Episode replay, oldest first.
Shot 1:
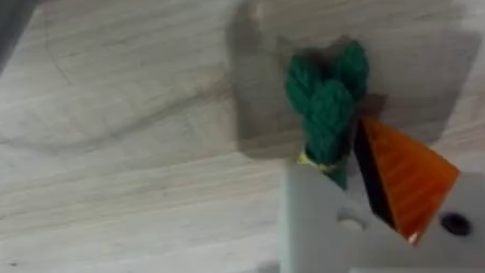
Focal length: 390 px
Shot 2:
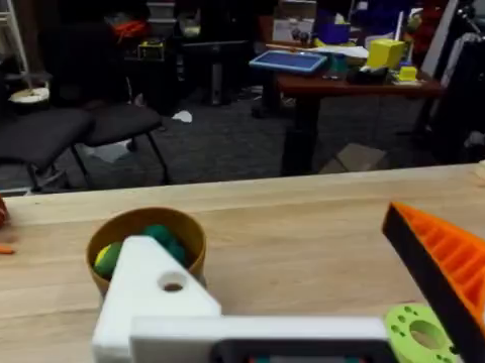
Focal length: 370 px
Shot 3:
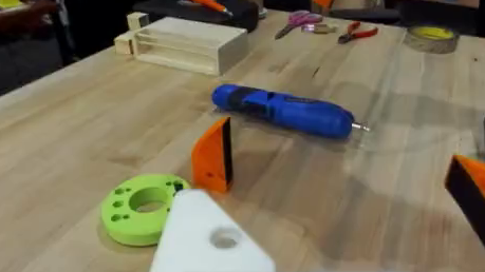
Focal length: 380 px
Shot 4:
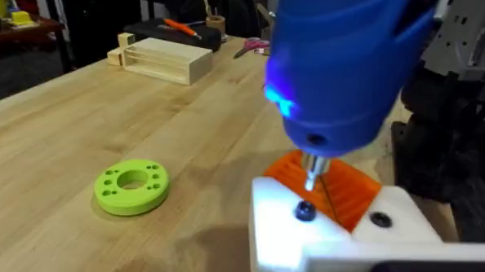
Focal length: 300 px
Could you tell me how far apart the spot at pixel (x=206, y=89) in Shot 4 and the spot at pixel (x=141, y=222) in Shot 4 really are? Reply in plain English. Approximately 37.4 cm.
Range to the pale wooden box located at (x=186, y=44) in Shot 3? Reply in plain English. 69.4 cm.
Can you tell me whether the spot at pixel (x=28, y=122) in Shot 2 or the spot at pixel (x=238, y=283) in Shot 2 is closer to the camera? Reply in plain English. Going with the spot at pixel (x=238, y=283) in Shot 2.
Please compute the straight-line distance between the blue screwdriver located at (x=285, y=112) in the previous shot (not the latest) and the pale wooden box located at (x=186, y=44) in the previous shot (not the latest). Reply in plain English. The distance is about 27.6 cm.
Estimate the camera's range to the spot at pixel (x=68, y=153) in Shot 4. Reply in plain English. Looks like 43.8 cm.
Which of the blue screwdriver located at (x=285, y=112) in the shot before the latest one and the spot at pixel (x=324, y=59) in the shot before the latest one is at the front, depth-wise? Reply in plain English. The nearer one is the blue screwdriver located at (x=285, y=112) in the shot before the latest one.
